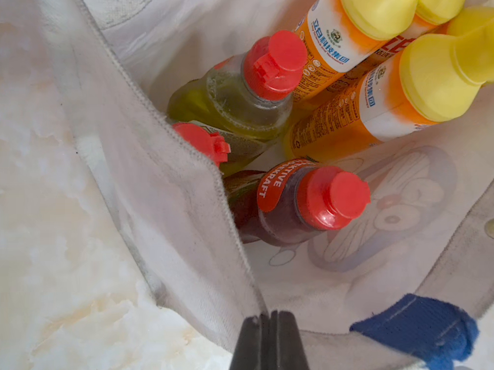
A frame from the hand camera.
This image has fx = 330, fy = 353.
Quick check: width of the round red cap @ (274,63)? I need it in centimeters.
2.9 cm

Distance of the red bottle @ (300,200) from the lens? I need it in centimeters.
16.9 cm

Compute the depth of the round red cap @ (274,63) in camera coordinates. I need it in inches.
6.4 in

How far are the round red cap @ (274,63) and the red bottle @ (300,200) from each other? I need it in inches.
2.6 in

